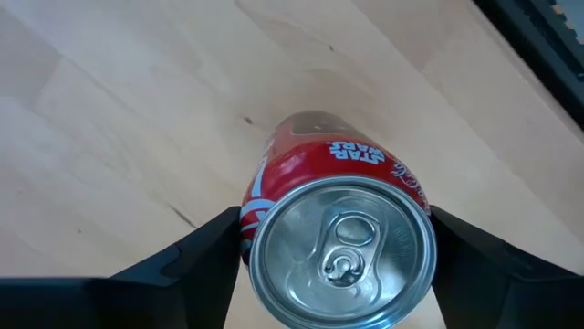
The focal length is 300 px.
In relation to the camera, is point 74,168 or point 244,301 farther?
point 244,301

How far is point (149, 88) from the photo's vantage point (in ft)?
0.62

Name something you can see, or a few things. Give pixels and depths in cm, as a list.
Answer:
- red cola can [339, 242]: 8.6 cm

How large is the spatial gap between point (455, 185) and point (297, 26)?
154 mm

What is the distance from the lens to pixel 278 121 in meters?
0.20

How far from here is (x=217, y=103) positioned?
0.633 feet

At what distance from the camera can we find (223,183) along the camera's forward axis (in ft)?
0.69

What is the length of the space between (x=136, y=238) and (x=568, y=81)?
31.7 cm

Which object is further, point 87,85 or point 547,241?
point 547,241

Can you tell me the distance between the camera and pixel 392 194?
3.17 inches

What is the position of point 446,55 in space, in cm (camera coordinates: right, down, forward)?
(9.6, -7.1, 18.5)

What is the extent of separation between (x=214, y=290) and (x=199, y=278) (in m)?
0.01

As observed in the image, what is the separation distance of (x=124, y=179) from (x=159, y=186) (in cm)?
2.5

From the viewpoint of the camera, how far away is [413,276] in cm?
8.7

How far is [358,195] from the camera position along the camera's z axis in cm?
8.1

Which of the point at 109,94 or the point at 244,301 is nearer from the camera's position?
the point at 109,94

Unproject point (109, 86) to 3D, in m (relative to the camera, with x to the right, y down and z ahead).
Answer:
(-0.120, -0.053, 0.189)

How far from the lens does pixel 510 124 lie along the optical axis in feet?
0.65
